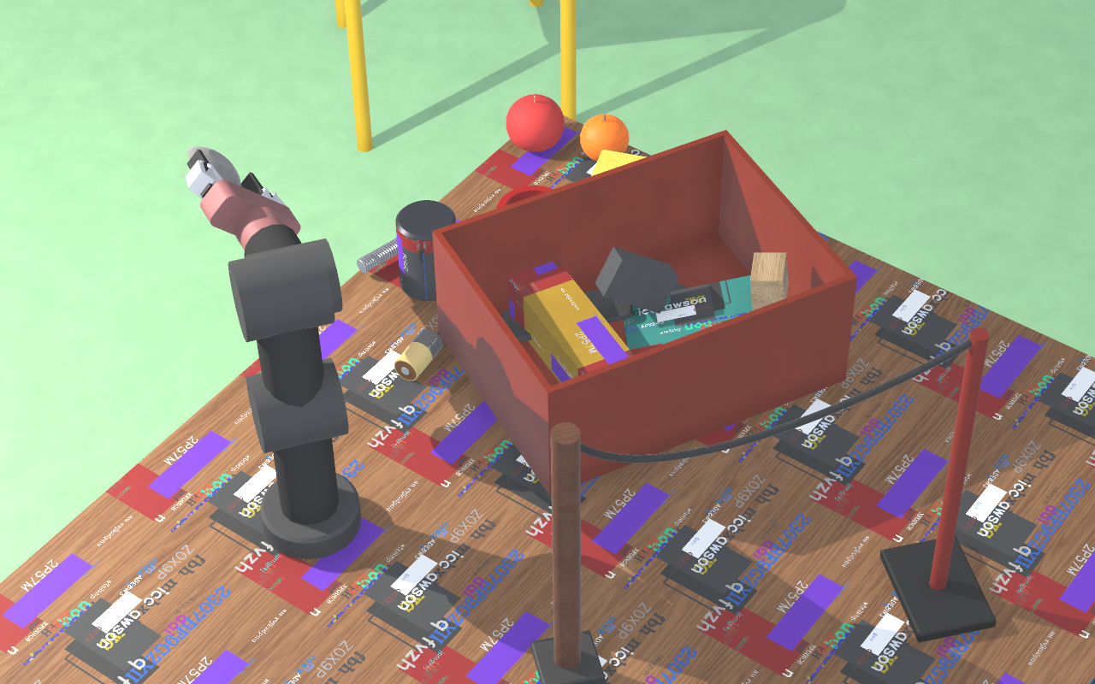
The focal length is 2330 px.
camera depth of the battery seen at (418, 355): 280 cm
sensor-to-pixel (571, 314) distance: 273 cm
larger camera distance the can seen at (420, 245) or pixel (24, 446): pixel (24, 446)
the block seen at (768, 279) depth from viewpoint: 271 cm
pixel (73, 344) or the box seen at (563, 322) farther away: pixel (73, 344)
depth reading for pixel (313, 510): 259 cm
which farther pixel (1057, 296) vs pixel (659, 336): pixel (1057, 296)
